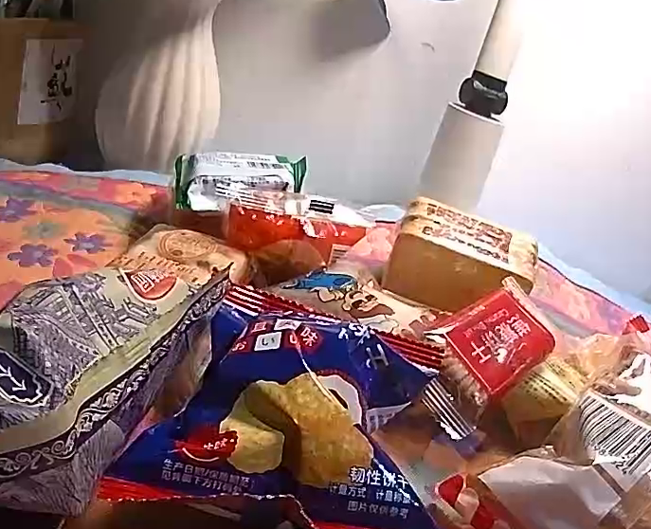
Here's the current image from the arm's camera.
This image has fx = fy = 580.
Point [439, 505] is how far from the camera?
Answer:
That's 191 millimeters.
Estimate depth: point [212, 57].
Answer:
About 420 millimeters.
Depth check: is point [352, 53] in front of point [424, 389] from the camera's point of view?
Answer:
no
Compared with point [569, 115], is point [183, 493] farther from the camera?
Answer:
no
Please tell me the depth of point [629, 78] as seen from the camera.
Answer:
471 millimeters, roughly.
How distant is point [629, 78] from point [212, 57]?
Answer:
Roughly 361 millimeters in a straight line.
